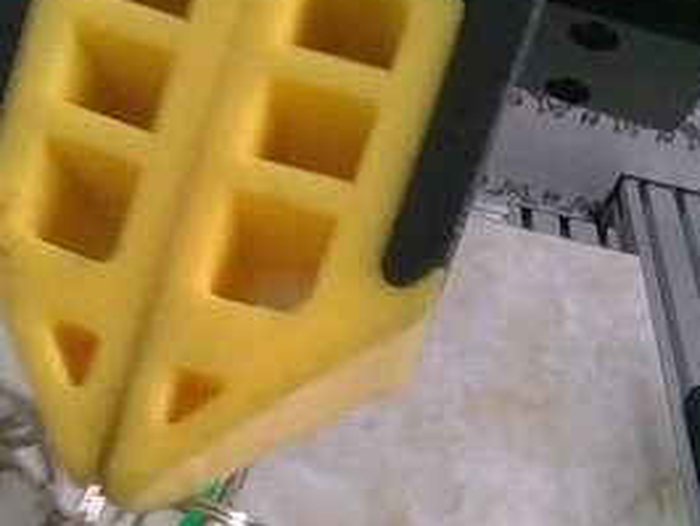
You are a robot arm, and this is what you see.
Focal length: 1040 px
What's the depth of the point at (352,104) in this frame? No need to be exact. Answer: 10 centimeters or so.
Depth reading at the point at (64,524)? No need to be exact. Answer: Roughly 11 centimeters.
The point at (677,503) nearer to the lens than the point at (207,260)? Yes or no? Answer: No
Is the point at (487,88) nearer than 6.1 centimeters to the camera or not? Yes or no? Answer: No
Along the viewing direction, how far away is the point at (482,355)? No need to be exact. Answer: 65 centimeters from the camera.
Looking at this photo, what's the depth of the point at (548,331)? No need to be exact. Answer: Around 68 centimeters.
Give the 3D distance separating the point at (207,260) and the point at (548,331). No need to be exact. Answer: roughly 60 centimeters
